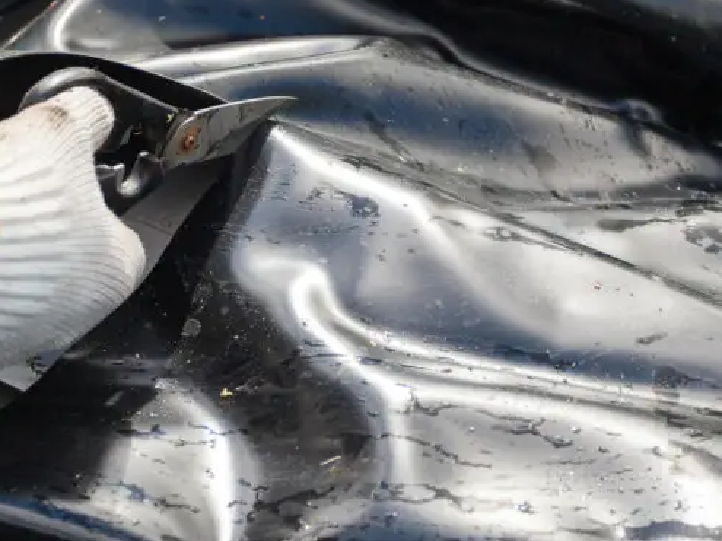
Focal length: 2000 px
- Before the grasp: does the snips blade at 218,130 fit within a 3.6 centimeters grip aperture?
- yes
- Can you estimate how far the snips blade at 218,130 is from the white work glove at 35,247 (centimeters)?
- The distance is about 11.4 centimeters.
